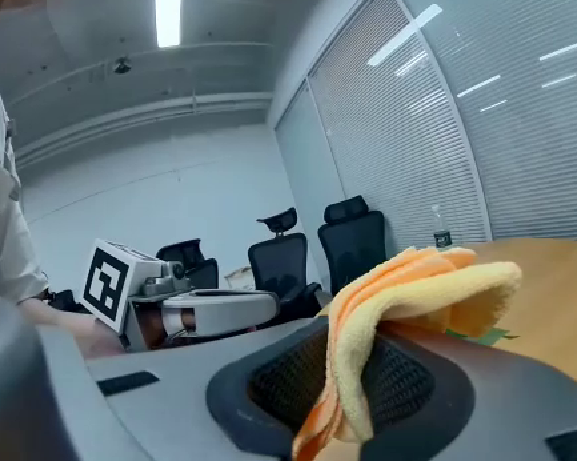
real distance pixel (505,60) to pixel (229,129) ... 3.11m.
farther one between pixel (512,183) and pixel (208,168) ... Pixel (208,168).
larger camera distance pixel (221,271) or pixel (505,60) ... Pixel (221,271).
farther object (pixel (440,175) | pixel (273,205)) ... Pixel (273,205).
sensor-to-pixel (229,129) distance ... 2.81m.
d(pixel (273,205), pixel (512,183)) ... 2.60m.
